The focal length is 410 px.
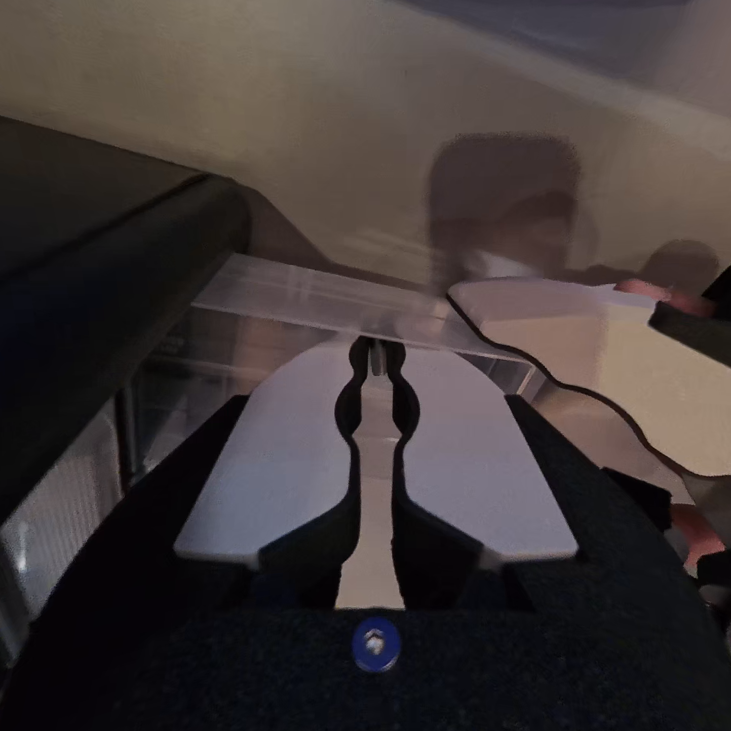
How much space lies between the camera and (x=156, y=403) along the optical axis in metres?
0.137

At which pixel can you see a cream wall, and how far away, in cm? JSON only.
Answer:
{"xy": [158, 32], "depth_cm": 11.6}

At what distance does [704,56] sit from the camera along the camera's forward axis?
4.49 inches

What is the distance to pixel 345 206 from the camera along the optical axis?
0.141 meters

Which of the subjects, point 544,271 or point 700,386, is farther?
point 544,271

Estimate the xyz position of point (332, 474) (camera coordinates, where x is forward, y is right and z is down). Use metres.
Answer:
(0.076, -0.006, 0.020)

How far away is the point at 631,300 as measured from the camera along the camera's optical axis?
0.098 metres

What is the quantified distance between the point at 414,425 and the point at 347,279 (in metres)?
0.067

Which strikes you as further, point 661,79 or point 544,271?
point 544,271

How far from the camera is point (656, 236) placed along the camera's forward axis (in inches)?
5.64

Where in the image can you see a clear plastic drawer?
(306, 295)

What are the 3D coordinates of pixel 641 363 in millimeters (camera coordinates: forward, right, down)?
(95, 66, -1)

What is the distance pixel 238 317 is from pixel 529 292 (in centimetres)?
10.6

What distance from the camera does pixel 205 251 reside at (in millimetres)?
101

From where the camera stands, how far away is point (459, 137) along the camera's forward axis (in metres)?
0.128

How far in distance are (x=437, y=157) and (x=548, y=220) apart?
46 mm

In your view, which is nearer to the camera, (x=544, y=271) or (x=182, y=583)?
(x=182, y=583)

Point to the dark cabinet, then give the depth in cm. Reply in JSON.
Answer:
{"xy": [27, 268], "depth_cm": 6.2}

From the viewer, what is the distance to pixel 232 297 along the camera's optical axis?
0.106 metres

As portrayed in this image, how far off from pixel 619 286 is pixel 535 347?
0.113 ft
